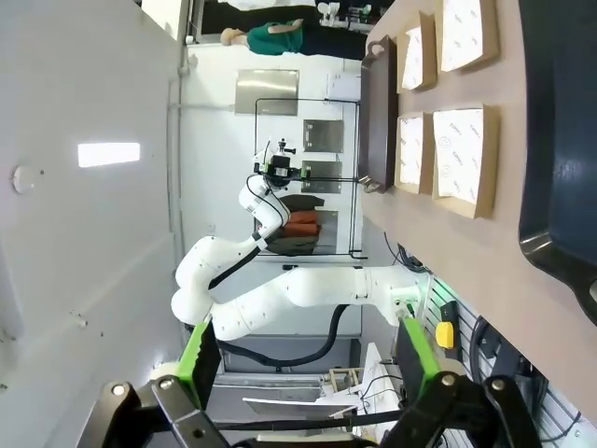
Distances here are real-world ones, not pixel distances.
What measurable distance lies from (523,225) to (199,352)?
1.034ft

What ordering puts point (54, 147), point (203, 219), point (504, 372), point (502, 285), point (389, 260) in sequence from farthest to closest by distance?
point (203, 219)
point (389, 260)
point (54, 147)
point (504, 372)
point (502, 285)

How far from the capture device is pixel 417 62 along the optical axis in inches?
21.76

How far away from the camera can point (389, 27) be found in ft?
2.44

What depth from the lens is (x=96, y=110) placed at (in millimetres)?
2318

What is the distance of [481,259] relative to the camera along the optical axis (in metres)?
0.41

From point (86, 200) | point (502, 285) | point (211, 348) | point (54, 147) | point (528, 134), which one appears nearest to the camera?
point (211, 348)

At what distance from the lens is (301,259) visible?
4.48 meters

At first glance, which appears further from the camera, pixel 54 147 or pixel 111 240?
pixel 111 240

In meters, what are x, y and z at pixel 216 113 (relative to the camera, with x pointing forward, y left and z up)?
(4.303, 1.122, 1.611)

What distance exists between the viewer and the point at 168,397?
8.6 cm

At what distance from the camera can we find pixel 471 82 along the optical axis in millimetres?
411

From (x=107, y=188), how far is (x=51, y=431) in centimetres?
206.0

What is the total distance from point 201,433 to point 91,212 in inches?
112.36

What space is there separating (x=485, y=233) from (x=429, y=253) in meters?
0.19

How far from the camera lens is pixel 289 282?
93.1cm

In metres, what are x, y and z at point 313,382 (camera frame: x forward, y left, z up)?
(4.660, -0.209, -2.210)

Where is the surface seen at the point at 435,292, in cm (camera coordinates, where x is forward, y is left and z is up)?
(84.0, -36.0, -16.0)

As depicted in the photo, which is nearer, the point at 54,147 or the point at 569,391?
the point at 569,391

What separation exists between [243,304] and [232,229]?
3.72 metres

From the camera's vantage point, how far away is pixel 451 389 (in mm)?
85

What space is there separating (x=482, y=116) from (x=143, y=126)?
11.866ft

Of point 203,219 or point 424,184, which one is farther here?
point 203,219
